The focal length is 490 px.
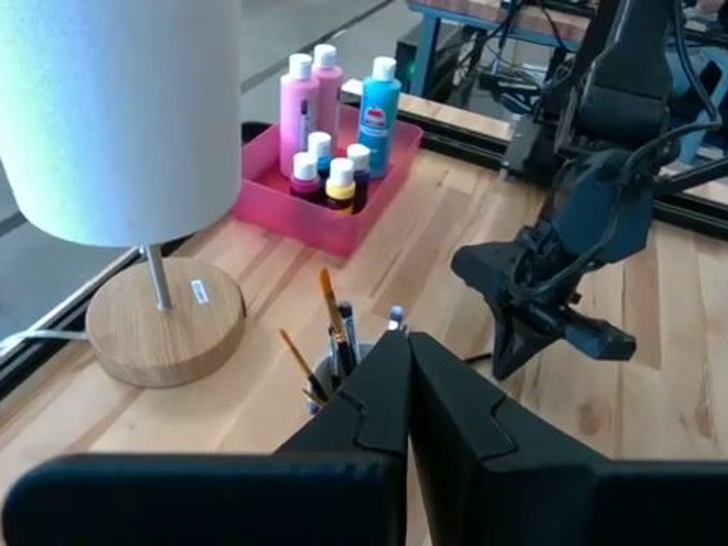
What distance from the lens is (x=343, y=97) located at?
888 millimetres

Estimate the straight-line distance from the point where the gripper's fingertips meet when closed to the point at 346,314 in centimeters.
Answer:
23.3

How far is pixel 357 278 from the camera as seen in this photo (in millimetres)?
569

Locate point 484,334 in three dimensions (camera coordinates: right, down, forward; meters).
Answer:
(0.129, 0.066, 0.527)

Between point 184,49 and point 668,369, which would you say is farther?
point 668,369

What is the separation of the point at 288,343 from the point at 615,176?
31.2 cm

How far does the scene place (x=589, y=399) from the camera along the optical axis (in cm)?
47.7

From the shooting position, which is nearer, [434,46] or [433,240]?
[433,240]

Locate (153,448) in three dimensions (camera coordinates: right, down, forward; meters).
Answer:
(-0.172, 0.143, 0.396)

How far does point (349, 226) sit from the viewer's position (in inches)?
21.84

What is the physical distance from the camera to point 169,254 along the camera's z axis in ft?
1.839

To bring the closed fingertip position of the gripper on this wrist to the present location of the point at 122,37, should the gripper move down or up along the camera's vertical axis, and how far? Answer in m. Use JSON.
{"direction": "up", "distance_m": 0.137}

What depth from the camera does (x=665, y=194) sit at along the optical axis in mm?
748

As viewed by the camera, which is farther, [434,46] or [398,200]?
[434,46]

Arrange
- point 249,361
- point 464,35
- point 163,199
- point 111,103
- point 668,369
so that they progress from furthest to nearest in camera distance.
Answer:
point 464,35, point 668,369, point 249,361, point 163,199, point 111,103

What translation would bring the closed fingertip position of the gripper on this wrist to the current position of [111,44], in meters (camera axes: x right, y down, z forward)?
(-0.135, -0.134, 0.133)

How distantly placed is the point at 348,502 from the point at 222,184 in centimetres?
33.2

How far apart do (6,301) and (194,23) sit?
5.653 ft

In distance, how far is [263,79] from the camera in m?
3.079

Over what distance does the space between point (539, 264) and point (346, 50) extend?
3558 millimetres

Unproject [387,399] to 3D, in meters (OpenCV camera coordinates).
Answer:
(0.003, 0.019, 0.073)

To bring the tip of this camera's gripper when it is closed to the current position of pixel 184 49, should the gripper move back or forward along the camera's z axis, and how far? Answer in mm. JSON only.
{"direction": "forward", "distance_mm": 154}

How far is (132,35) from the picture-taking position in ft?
0.800

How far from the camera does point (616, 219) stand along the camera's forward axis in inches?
13.54

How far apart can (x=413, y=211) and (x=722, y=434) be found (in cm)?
42.1

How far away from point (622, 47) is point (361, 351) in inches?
12.36

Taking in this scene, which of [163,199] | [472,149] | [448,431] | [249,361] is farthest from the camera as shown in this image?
[472,149]
